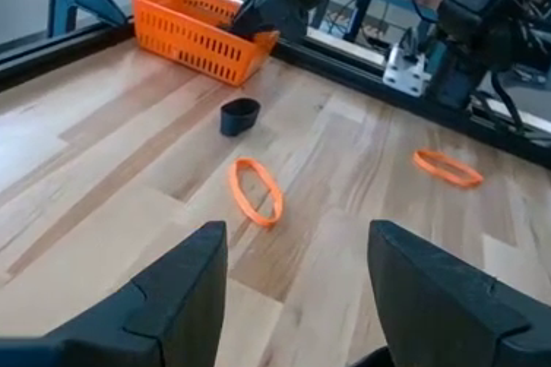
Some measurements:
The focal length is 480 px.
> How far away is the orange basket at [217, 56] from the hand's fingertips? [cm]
Roughly 41.0 cm.
